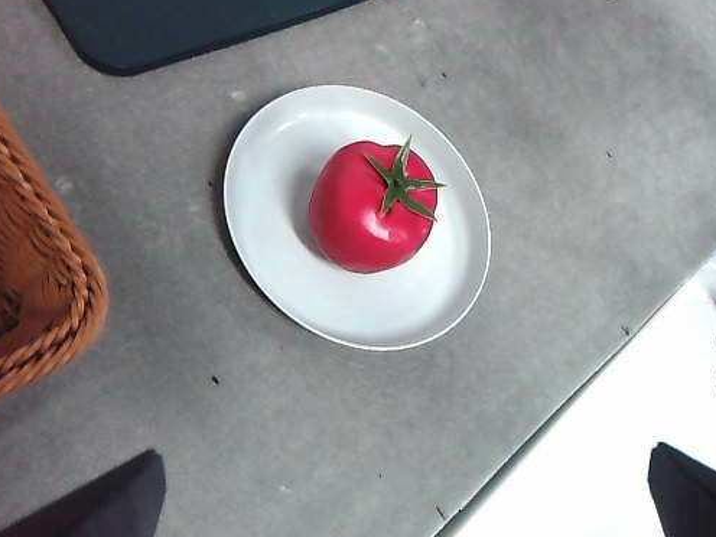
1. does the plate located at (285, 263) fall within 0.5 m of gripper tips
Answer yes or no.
Yes.
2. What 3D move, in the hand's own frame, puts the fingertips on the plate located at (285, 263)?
Left: 0.079 m; down: 0.047 m; forward: 0.289 m.
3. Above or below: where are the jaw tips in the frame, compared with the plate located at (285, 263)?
Below.
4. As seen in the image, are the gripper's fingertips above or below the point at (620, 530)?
Above.
